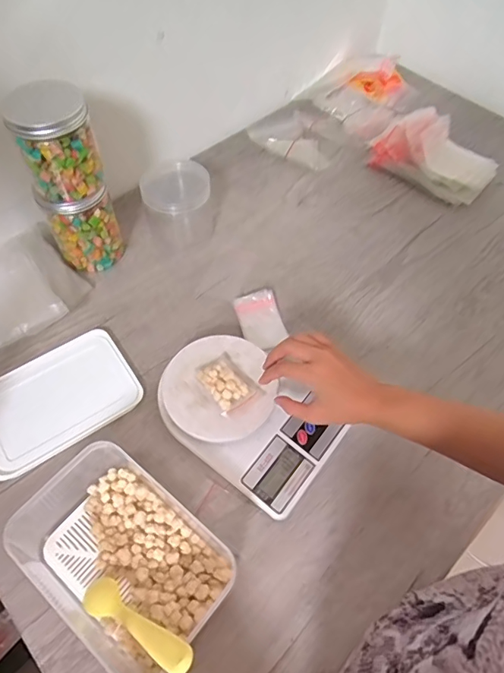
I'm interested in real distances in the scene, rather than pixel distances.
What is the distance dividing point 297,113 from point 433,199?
11.89 inches

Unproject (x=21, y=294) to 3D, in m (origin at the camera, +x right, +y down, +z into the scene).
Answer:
(-0.302, -0.055, 0.615)

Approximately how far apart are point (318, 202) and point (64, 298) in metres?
0.424

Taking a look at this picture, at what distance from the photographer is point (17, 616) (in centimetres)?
46.0

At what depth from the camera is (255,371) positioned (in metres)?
0.562

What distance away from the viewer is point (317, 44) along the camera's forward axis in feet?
3.131

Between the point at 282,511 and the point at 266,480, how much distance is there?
0.118ft

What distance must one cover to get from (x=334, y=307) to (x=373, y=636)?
403 millimetres

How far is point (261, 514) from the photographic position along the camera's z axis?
501 mm

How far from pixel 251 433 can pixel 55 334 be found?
306mm

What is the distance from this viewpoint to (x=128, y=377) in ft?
1.922

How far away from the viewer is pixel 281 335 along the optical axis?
632 millimetres

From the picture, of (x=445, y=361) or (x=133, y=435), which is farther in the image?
(x=445, y=361)

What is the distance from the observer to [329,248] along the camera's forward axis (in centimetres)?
72.2

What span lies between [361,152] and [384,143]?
4.1 centimetres

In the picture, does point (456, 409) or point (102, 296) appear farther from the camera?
point (102, 296)

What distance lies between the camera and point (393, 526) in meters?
0.512

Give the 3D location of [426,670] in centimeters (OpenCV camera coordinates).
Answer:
(9.6, 18.4, 25.8)

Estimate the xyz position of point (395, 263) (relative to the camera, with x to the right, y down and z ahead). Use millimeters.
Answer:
(217, -110, 709)

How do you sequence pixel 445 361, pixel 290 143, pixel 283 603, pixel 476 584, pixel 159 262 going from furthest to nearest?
pixel 290 143, pixel 159 262, pixel 445 361, pixel 283 603, pixel 476 584

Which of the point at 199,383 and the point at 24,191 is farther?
the point at 24,191

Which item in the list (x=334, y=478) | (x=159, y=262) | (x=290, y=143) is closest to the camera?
(x=334, y=478)

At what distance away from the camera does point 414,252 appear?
0.708 metres
